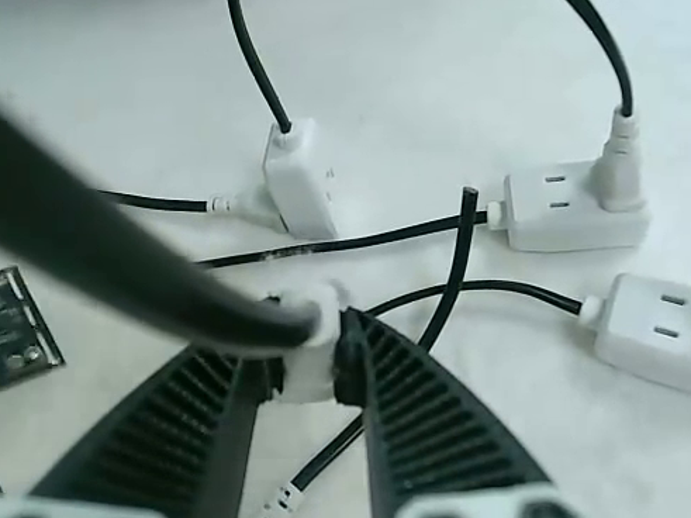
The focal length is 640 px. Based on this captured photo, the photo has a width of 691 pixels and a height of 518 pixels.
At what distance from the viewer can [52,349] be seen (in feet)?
0.891

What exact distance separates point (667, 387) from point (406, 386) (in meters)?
0.145

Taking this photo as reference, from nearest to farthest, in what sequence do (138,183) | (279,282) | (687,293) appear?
(687,293) → (279,282) → (138,183)

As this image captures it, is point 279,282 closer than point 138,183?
Yes

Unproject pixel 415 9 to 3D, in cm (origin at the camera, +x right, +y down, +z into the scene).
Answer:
(3.8, -13.3, 33.7)

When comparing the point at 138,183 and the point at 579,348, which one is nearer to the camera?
the point at 579,348

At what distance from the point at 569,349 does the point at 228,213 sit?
6.08 inches

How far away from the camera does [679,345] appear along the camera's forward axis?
204 mm

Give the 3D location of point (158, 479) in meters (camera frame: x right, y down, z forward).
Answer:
(-0.024, 0.029, 0.084)

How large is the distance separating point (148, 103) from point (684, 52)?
264mm

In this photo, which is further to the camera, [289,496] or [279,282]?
[279,282]

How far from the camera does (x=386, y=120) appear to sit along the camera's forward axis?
0.300 metres

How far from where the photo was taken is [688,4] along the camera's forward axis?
0.298m

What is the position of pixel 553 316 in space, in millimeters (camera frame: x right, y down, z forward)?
(74, 20, 234)

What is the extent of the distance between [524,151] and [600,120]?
0.113 ft

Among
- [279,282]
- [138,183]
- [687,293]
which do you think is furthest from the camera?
[138,183]

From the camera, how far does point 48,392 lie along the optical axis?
0.865ft

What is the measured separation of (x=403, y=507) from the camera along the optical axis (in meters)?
0.081

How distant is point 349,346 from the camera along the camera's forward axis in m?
0.120

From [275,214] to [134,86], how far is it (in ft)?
0.460

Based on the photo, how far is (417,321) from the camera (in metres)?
0.244

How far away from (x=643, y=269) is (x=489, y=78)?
4.58 inches

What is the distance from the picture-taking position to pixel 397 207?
27.3cm
